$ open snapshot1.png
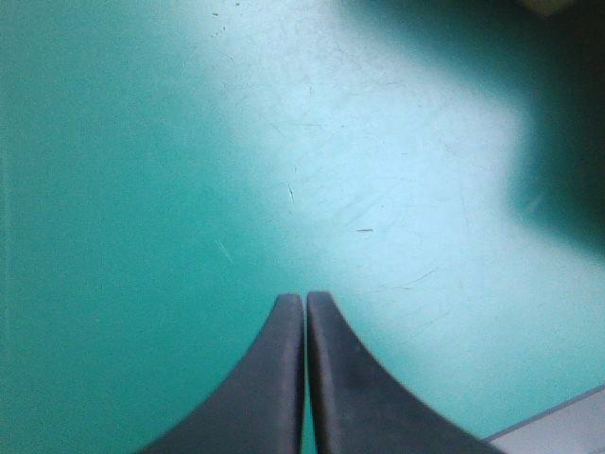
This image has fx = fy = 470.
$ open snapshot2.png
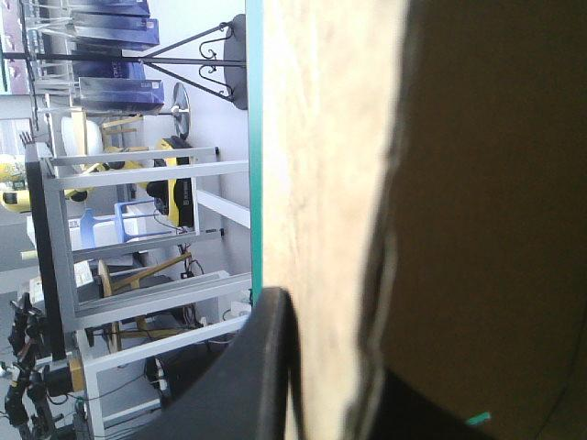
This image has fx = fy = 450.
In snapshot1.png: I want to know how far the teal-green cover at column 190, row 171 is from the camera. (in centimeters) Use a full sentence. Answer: The teal-green cover at column 190, row 171 has a depth from the camera of 29.3 centimetres.
